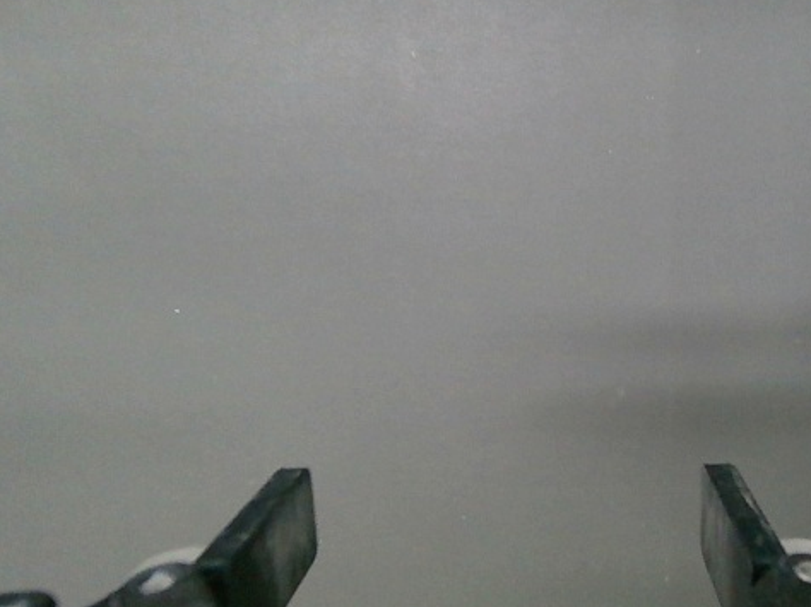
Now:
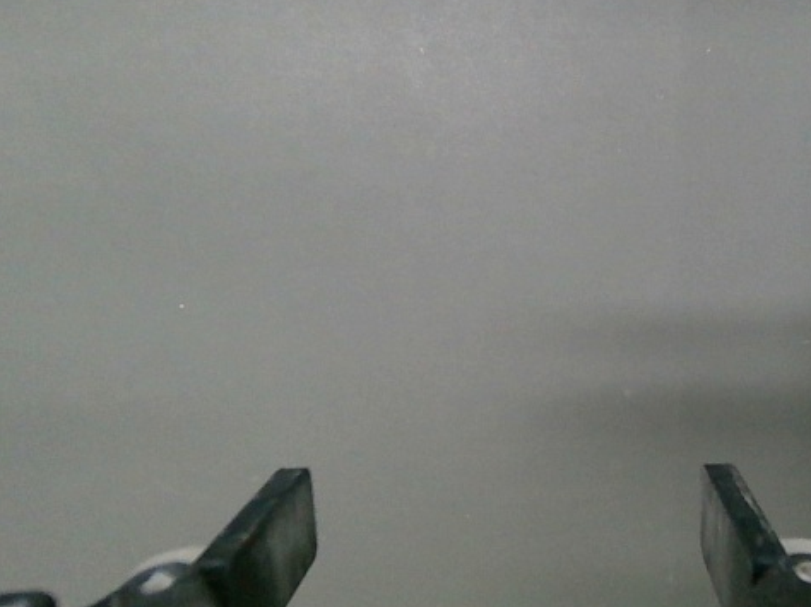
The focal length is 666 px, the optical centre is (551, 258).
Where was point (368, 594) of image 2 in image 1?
[365, 596]
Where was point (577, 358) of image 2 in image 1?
[571, 358]
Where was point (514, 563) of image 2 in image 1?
[510, 564]
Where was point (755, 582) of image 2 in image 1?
on the gripper
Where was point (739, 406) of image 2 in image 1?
[733, 405]
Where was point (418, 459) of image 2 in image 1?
[413, 460]
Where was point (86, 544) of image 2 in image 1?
[84, 549]
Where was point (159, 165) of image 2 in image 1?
[154, 170]
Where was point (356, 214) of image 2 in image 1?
[350, 218]
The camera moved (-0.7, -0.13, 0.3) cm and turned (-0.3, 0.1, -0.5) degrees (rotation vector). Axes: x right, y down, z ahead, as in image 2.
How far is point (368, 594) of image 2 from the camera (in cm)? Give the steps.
In image 1: (365, 596)
Lens distortion: small
Without the rotation = (365, 596) rotated by (0.3, -0.1, 0.5) degrees = (361, 590)
Shift in x = 361 − 368 = -7 px, too small to triangulate
Depth by eye ≈ 60.6 cm
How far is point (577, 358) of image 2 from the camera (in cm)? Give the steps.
In image 1: (571, 358)
Lens distortion: small
Without the rotation = (571, 358) rotated by (0.3, -0.1, 0.5) degrees = (569, 355)
Shift in x = 569 − 577 = -8 px, too small to triangulate
Depth by eye ≈ 56.8 cm
